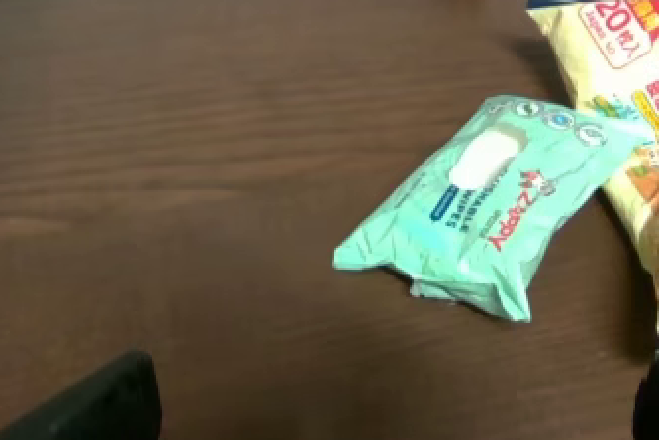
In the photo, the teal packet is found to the right of the gripper.
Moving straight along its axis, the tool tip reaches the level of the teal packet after 14.0 cm.
